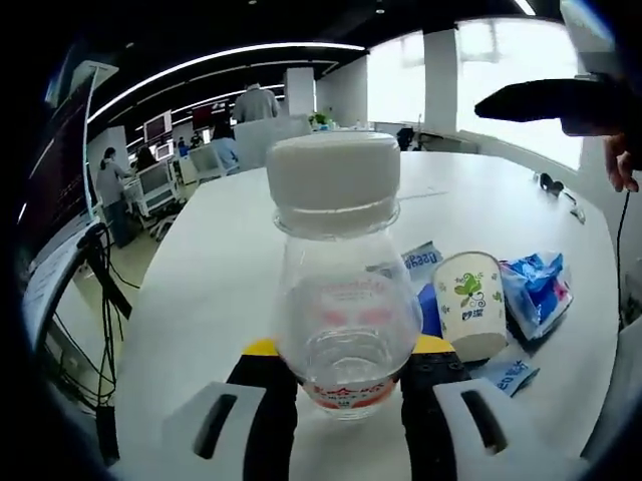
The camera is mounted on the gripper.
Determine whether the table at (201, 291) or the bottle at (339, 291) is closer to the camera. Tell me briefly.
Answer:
The bottle, by the look of it.
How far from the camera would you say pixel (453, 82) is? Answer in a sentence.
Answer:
The camera is 185.9 cm from pixel (453, 82).
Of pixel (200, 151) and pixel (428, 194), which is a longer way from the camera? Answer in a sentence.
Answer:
Pixel (200, 151) is farther.
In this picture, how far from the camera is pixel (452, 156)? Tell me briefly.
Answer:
103.0 cm, roughly.
